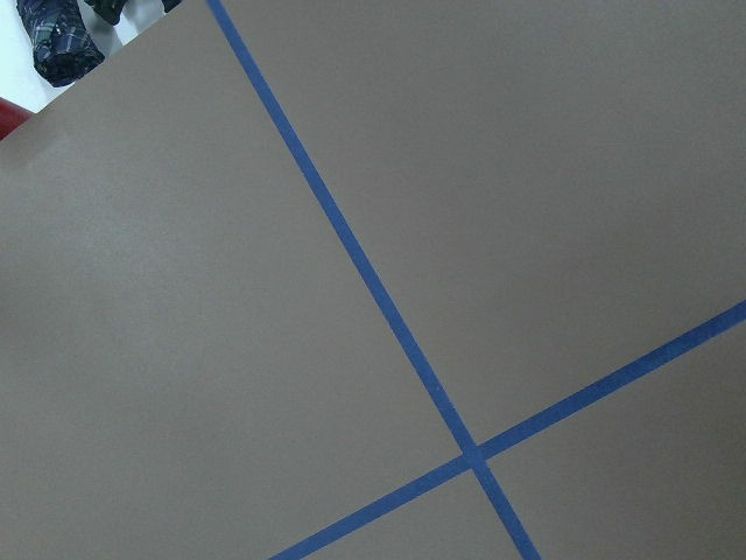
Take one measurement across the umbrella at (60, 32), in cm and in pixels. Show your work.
Physical size ≈ 5.2 cm
Edges: (32, 47), (81, 22)
Size in pixels = √((81 − 32)² + (47 − 22)²) = 55 px
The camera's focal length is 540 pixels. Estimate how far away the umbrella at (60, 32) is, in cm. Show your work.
Depth = focal length × physical size / size in pixels = 540 × 5.2 / 55 = 51.1 cm
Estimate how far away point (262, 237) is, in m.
0.393
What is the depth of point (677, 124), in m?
0.335
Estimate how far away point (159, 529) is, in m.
0.394
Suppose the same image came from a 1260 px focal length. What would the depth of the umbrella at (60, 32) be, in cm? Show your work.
Depth = focal length × physical size / size in pixels = 1260 × 5.2 / 55 = 119.1 cm
